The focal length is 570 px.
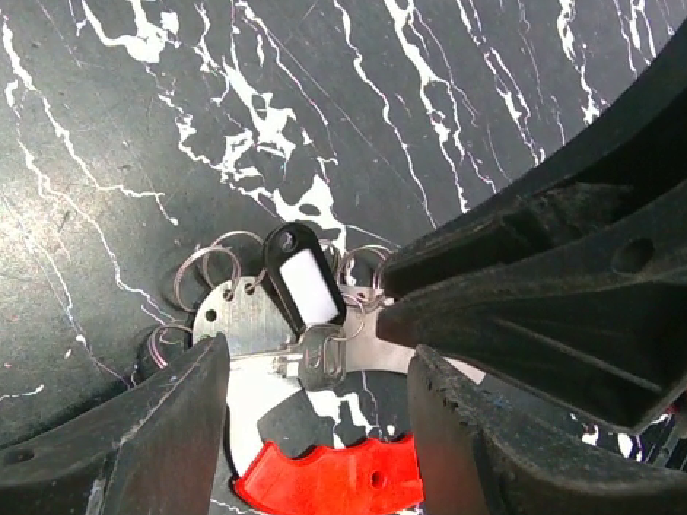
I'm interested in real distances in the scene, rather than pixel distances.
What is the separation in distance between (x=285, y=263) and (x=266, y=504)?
0.264ft

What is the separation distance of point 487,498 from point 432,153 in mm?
212

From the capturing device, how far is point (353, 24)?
9.94 inches

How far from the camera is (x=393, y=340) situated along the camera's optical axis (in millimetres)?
177

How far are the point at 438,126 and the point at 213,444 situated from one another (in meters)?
0.20

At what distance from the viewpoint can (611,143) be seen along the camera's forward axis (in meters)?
0.15

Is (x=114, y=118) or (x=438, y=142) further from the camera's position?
(x=438, y=142)

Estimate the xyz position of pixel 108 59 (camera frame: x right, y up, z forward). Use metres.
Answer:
(-0.074, 0.063, 0.180)

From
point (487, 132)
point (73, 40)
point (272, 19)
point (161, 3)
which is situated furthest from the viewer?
point (487, 132)

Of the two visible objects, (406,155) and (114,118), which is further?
(406,155)

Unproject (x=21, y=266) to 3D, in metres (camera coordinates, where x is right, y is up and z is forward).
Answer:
(-0.090, -0.002, 0.155)

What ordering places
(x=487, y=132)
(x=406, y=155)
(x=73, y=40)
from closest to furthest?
(x=73, y=40)
(x=406, y=155)
(x=487, y=132)

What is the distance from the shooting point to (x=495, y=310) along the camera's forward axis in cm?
15.8

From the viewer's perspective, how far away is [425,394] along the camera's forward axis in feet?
0.41

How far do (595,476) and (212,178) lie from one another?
161 millimetres

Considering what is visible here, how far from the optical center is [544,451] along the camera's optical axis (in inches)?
3.05

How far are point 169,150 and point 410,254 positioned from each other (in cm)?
8.6

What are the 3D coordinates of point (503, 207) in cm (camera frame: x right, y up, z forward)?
(4.6, 1.4, 16.6)

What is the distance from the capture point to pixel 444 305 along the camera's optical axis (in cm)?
16.2

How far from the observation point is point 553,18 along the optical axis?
1.199 feet

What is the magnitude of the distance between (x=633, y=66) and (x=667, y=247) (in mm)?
372

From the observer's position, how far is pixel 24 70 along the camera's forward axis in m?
0.16

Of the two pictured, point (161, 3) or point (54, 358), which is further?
point (161, 3)
